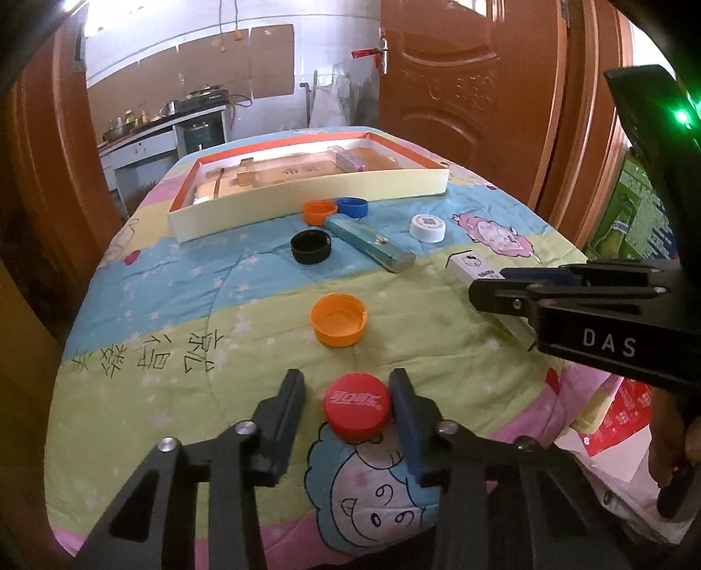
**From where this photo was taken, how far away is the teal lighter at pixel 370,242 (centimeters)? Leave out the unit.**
19.2

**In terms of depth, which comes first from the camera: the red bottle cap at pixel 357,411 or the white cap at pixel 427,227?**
red bottle cap

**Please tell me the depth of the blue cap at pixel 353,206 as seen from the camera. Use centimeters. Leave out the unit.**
22.6

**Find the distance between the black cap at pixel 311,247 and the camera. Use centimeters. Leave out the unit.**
19.9

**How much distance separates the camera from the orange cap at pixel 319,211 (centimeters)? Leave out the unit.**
23.0

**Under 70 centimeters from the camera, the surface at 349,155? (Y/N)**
Y.

